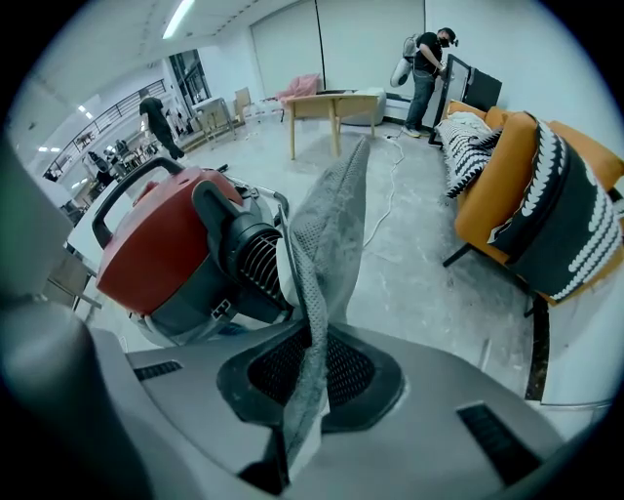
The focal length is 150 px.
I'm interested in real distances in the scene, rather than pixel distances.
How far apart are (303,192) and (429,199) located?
0.714 meters

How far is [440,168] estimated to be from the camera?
870 millimetres

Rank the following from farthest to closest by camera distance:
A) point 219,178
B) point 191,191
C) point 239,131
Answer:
point 239,131
point 219,178
point 191,191

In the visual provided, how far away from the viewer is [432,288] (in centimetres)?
43.1

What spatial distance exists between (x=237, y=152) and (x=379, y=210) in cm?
179.9

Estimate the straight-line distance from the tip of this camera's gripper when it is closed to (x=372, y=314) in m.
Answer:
0.395

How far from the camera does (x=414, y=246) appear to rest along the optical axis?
529mm

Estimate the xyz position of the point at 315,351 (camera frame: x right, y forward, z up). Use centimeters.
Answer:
(0.2, 9.6, -7.2)

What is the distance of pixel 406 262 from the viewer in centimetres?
49.8

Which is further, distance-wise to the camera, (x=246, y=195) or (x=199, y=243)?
(x=246, y=195)

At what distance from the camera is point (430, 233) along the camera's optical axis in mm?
553

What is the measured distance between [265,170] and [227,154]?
3.449 ft

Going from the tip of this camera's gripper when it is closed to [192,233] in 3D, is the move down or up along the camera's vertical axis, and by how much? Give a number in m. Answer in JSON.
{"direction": "up", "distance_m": 0.069}

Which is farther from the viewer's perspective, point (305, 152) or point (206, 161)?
point (206, 161)

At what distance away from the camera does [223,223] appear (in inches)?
4.64

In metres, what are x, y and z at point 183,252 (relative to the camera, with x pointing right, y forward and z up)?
(-0.114, 0.107, 0.000)

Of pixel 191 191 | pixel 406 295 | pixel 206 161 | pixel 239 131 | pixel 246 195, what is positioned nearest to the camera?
pixel 191 191

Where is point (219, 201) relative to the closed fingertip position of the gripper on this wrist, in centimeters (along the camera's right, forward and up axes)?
(-7.0, 0.2, 9.5)

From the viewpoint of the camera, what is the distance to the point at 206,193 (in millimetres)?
97

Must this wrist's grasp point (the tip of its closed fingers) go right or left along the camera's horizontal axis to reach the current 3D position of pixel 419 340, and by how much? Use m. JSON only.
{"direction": "right", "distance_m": 0.336}

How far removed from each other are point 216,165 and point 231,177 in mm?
608

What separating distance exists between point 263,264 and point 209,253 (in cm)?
6.0

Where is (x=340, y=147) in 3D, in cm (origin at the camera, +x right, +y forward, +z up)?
(25.5, 114.3, 92.4)

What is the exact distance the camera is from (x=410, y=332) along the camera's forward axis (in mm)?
371

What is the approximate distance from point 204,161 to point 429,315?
8.876 ft

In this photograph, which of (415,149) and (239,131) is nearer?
(415,149)

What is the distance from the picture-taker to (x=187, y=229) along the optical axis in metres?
0.106
